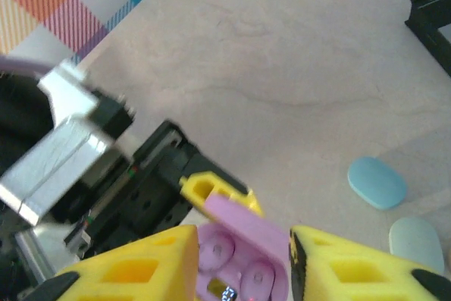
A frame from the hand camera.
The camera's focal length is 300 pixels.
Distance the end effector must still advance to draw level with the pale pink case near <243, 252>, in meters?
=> Still 0.043 m.
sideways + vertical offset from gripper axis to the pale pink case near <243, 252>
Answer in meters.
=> It's 0.001 m right and 0.055 m down in the gripper's frame.
